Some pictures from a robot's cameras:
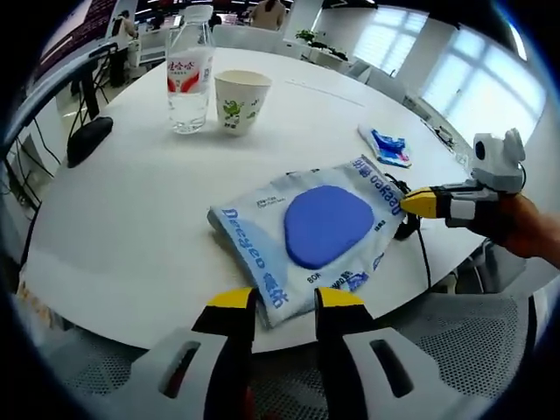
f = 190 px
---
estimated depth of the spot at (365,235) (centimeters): 18.1
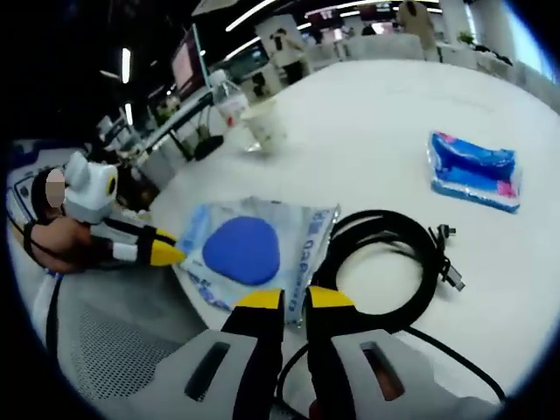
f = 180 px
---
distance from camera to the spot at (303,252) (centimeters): 14.6
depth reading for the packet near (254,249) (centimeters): 17.7
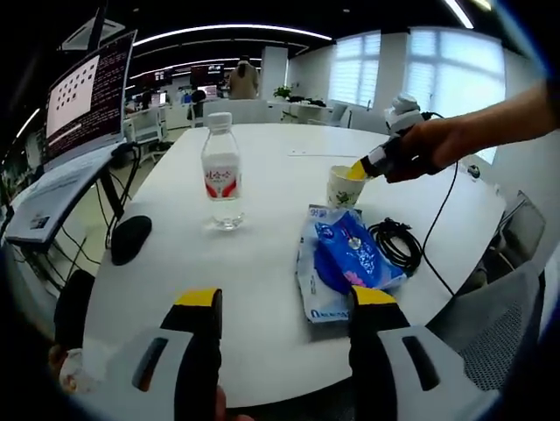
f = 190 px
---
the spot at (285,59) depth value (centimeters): 479.4
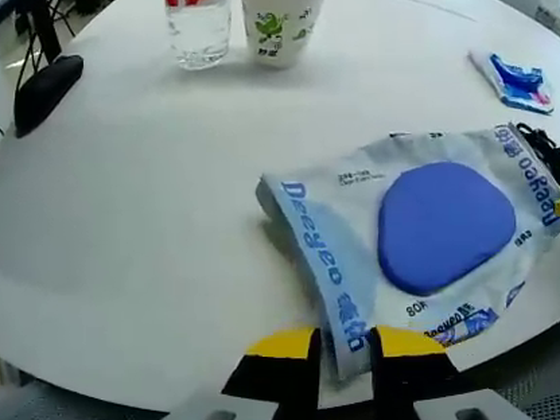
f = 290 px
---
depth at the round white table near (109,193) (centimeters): 16.2
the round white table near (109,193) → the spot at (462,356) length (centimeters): 23.1
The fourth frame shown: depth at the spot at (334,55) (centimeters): 24.4
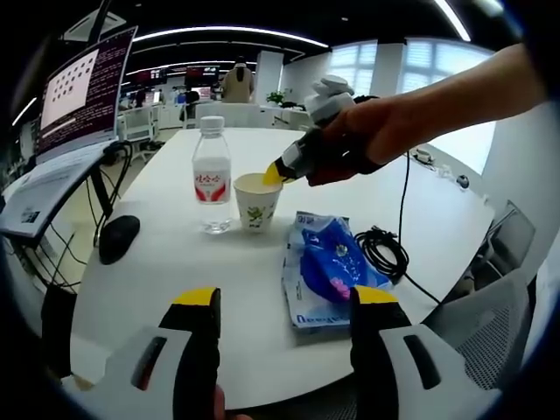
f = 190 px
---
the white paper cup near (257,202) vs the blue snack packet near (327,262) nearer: blue snack packet
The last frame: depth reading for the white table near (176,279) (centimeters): 19.6
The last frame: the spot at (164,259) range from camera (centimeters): 21.5
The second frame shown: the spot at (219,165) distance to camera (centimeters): 37.6
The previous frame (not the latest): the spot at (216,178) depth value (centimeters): 16.9
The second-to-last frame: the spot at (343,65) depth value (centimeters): 23.6
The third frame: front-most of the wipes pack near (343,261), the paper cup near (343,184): wipes pack
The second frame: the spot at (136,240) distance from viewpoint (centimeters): 16.1
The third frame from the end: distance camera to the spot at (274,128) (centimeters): 94.2
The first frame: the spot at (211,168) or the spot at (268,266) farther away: spot at (211,168)
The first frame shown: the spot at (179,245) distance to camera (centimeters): 13.5
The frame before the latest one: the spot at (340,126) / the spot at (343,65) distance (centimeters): 8.6
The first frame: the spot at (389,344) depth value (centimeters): 4.7
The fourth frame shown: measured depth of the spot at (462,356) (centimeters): 11.7
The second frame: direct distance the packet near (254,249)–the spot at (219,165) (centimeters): 26.4
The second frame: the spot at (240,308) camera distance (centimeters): 8.1
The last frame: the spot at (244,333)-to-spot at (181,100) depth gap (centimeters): 348.3
